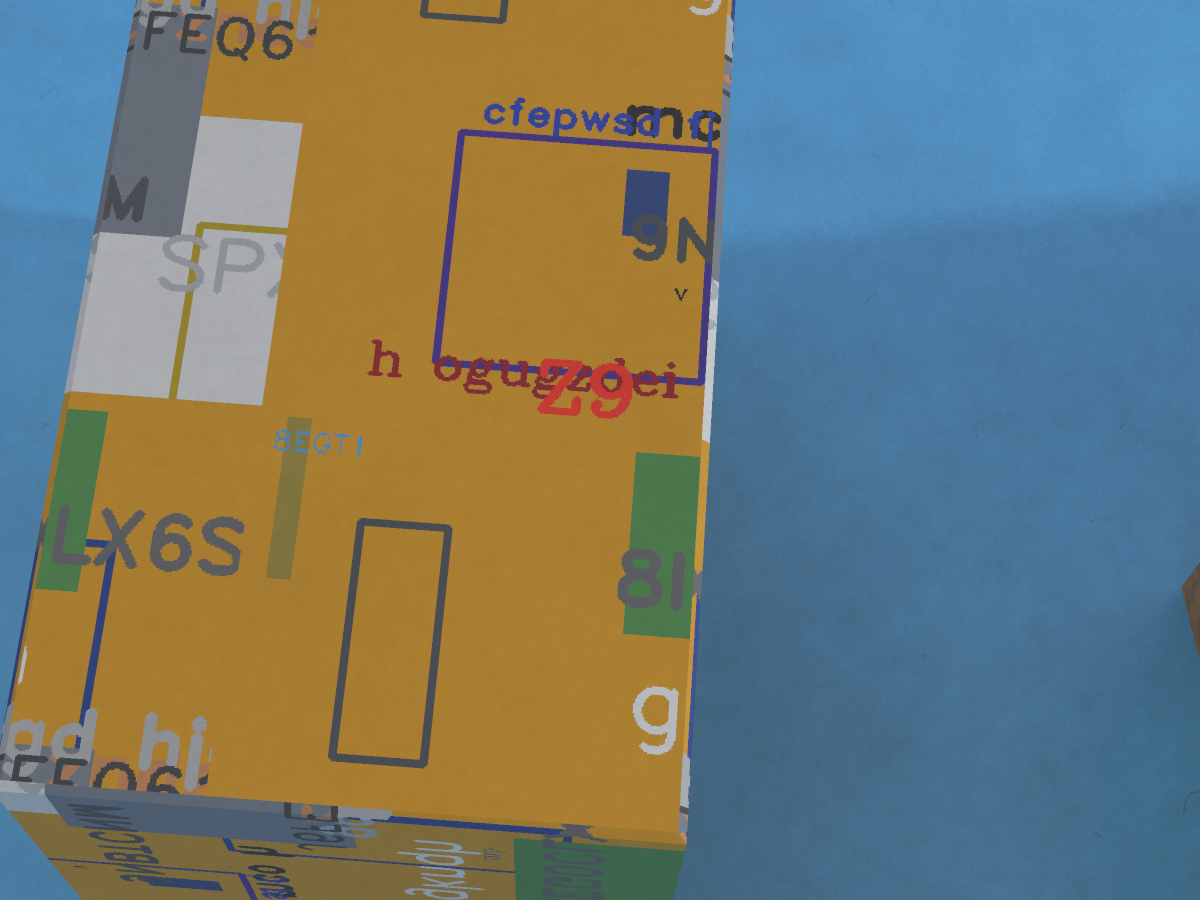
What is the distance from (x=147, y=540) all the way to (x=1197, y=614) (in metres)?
0.266

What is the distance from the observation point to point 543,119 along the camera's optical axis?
227 millimetres

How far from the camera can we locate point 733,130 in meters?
0.471

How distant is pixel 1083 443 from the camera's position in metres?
0.444

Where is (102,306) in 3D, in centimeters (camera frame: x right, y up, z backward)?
(-4.7, 1.4, -21.7)

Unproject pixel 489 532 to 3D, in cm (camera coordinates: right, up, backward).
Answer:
(-1.0, -0.8, -20.9)

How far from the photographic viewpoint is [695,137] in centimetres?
22.6

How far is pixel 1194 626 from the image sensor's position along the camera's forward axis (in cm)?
42.8

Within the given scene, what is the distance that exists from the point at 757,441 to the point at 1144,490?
75 millimetres

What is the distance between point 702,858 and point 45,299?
169 mm

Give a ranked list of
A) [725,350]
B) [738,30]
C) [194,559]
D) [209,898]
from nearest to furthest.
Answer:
[194,559]
[209,898]
[725,350]
[738,30]

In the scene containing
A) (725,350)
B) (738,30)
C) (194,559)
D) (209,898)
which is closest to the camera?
(194,559)

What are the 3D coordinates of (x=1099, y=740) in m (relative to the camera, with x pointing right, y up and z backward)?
(0.092, -0.053, -0.421)

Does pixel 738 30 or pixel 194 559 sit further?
pixel 738 30

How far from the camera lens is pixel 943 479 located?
17.35 inches

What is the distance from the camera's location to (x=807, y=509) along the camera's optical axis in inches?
17.23

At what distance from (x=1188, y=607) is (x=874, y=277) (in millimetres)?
89

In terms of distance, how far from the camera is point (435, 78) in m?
0.228

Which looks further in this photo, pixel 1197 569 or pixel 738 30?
pixel 738 30

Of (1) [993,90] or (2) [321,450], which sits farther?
(1) [993,90]

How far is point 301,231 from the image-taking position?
0.221 metres

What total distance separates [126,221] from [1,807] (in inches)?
8.55

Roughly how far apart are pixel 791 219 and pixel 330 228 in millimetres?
251
